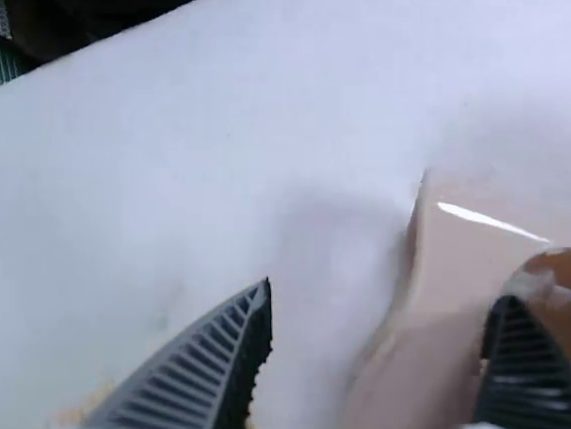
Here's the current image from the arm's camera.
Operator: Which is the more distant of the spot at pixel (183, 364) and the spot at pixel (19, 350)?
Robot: The spot at pixel (19, 350)
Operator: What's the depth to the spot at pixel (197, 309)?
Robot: 19.8cm
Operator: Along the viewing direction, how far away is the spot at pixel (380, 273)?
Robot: 18.7cm
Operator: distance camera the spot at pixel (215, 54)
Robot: 21.0cm
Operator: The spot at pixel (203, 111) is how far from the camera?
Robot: 21.0cm
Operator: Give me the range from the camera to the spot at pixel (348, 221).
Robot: 19.2cm
